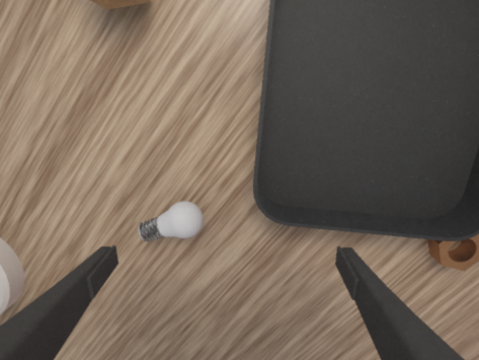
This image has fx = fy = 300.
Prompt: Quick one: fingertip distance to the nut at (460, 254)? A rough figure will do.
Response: 20 cm.

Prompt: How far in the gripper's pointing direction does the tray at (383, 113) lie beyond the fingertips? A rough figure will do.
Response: 9 cm.

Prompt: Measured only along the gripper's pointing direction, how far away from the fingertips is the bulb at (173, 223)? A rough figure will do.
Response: 7 cm.

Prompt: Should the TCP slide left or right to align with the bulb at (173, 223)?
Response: Left.

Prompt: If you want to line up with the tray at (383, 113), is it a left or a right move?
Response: Right.

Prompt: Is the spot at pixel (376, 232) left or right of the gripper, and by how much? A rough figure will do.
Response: 10 cm to the right.

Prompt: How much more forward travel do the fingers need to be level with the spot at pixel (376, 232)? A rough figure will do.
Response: 5 cm.

